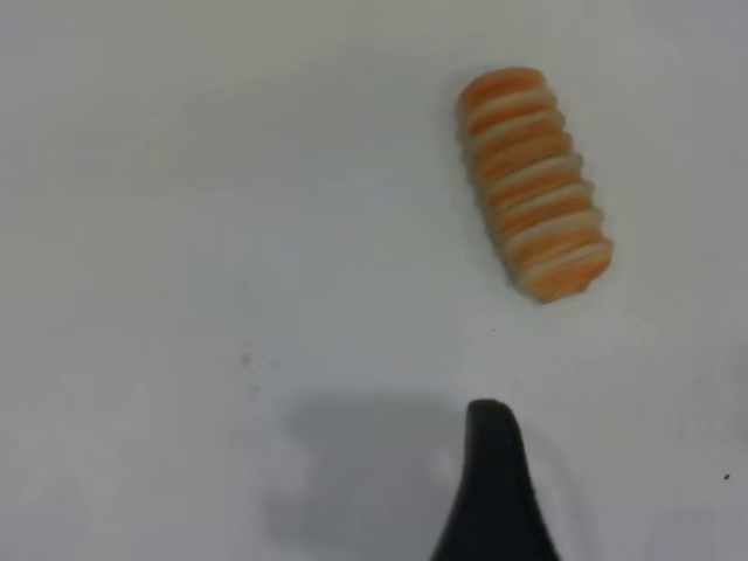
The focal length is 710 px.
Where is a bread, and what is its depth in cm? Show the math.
Pixel: (544, 219)
Edges: (495, 71), (570, 294)
Apparent span = √((570 - 495)² + (294 - 71)²) = 235 px
Physical span ≈ 14.7 cm
Depth = focal length · physical span / apparent span = 710 · 14.7 / 235 = 44.4 cm
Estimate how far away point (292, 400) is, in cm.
44.5
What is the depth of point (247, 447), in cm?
43.9
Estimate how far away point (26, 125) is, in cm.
48.9
